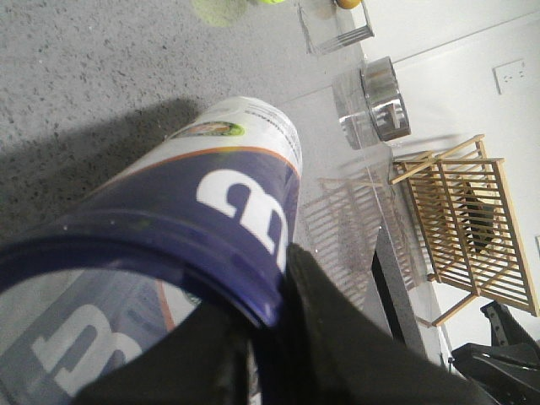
Which of these two is further from the camera: the surface at (181, 166), the surface at (299, 355)?
A. the surface at (299, 355)
B. the surface at (181, 166)

B

Roughly how far is the surface at (235, 313) from the surface at (299, 355) in the actual scene?
A. 1.6 cm
B. 2.9 cm

A

How much deeper does the surface at (235, 313) sit in the image than the surface at (468, 386)?
A. 4.5 cm
B. 2.4 cm

B

what depth is the surface at (175, 284) at
A. 8.3 cm
B. 5.0 cm

A

Where along the depth axis is the surface at (7, 225), counting from the camera?
A. 5.0 cm
B. 8.8 cm
C. 15.6 cm

C

Are the camera and the surface at (241, 170) separated by more than 20 cm?
A. No
B. Yes

A

